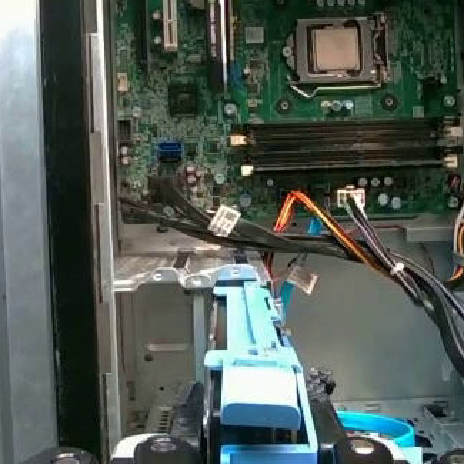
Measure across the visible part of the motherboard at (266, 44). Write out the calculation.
True span ≈ 24.3 cm
Edge pixels: (113, 49), (454, 39)
Span in pixels = √((454 − 113)² + (49 − 39)²) = 341 px
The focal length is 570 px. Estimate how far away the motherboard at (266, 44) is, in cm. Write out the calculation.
Distance = focal length × true span / span in pixels = 570 × 24.3 / 341 = 40.6 cm
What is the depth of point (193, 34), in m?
0.400
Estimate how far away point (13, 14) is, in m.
0.417
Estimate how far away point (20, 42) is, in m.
0.417
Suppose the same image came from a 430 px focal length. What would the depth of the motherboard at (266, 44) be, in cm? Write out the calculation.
Distance = focal length × true span / span in pixels = 430 × 24.3 / 341 = 30.6 cm
